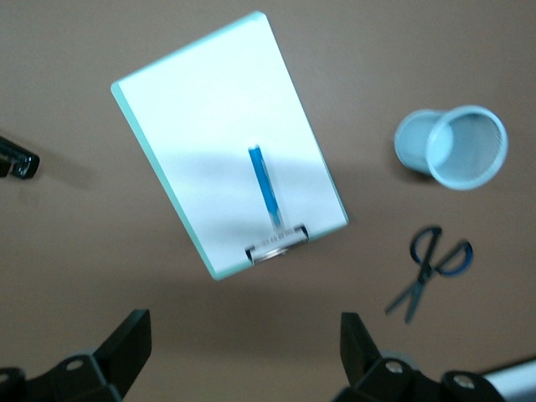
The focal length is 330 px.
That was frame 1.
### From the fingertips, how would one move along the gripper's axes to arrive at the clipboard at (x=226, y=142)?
Left 1.8 in, then up 4.3 in, then forward 11.6 in.

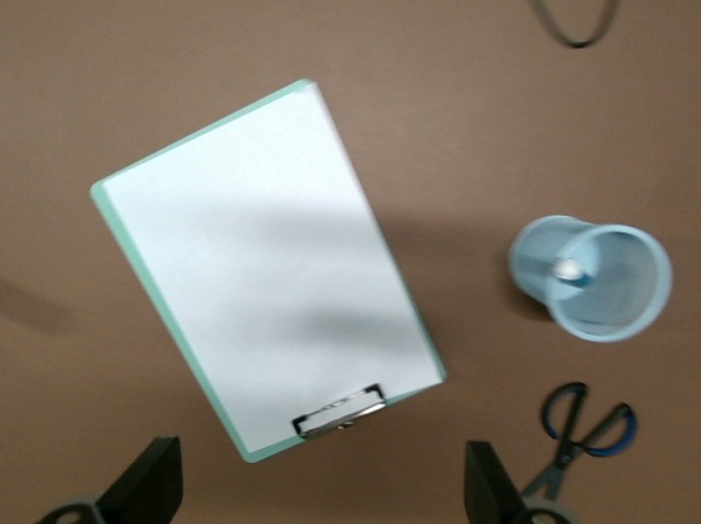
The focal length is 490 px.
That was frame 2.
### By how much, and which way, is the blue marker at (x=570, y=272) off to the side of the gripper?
Right 6.2 in.

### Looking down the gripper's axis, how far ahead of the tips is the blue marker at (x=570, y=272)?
Roughly 6.8 in.

